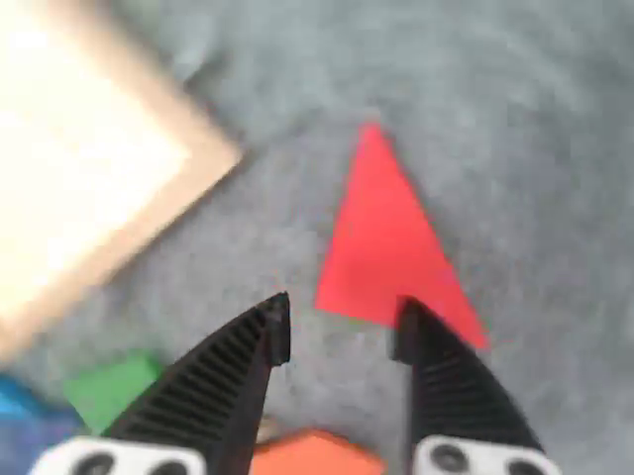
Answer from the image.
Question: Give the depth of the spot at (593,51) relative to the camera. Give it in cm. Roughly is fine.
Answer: about 14cm

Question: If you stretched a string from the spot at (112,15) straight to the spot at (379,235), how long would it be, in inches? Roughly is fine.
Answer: about 4in

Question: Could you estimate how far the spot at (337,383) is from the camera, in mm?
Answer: about 188mm

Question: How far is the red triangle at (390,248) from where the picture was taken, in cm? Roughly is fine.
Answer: about 16cm

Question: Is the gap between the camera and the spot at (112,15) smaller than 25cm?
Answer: yes

